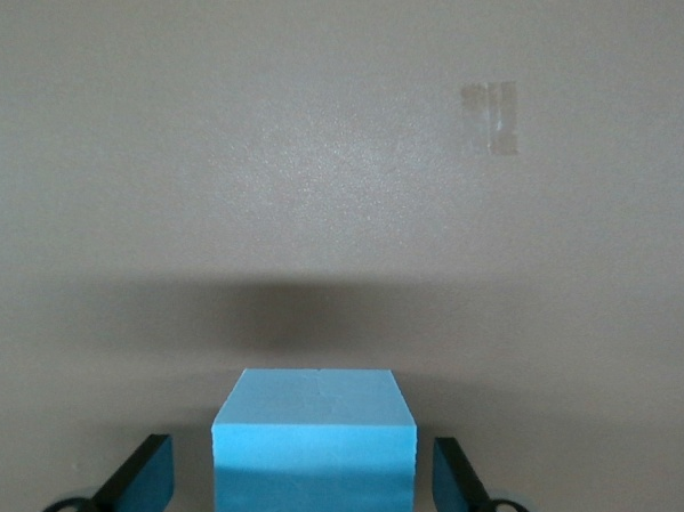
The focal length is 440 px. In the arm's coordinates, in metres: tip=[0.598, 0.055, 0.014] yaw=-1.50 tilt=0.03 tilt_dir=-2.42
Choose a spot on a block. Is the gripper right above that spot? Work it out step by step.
Block: at (314, 457)
Where the gripper would land: (304, 445)
Offset right in the picture ~ 0.005 m
Offset up in the picture ~ 0.013 m, after correcting for the viewing angle (in raw pixels, the point is below the landing spot)
Picture right, in the arm's axes = (cos(yaw), sin(yaw)) = (cos(-1.50), sin(-1.50)) = (0.071, -0.997)
Picture up, in the arm's axes = (-sin(yaw), cos(yaw)) = (0.997, 0.071)
Move = offset right * picture right + offset up * picture up = 0.005 * (0.071, -0.997) + 0.013 * (0.997, 0.071) = (0.013, -0.004) m
Goal = tip + move = (0.598, 0.055) + (0.013, -0.004) = (0.611, 0.051) m
Length of the move = sqrt(0.013**2 + (-0.004)**2) = 0.014 m
Lined up (within 0.02 m)? 0.014 < 0.02, so yes
